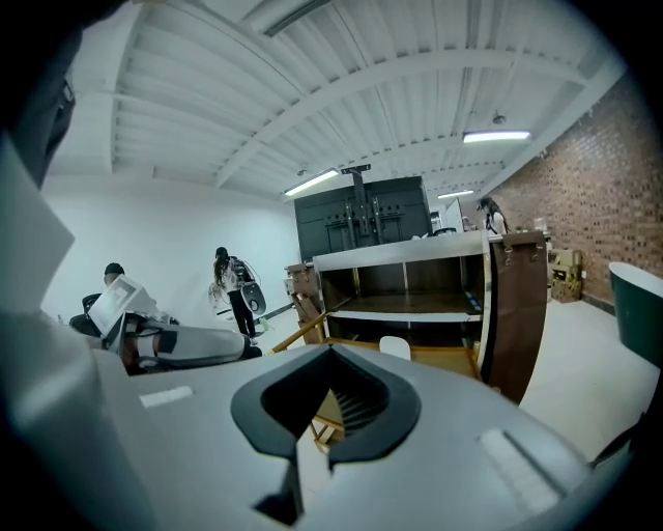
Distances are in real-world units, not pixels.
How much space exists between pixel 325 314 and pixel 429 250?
0.561 meters

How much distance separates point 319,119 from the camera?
1667mm

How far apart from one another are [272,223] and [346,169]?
2.853 meters

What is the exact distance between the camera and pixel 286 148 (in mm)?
2136

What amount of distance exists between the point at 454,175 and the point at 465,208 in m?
1.236

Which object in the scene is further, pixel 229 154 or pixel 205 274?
pixel 205 274

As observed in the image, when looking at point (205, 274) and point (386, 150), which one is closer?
point (205, 274)

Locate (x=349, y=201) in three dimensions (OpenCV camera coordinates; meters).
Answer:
(0.139, -0.533, 1.241)

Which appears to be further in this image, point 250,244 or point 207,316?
point 250,244

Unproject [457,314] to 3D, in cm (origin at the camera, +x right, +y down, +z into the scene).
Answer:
(47.7, 18.7, 49.5)

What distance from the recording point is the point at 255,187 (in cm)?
307.6

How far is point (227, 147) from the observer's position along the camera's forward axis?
1.723m

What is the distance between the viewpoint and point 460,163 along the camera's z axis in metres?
2.886

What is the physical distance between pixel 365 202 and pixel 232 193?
9.582 ft

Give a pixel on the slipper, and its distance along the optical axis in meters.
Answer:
(394,348), 0.527 meters

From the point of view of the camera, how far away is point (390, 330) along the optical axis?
1.056m

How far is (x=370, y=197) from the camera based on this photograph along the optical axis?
1.238 meters

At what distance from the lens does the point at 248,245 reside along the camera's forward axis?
116.50 inches
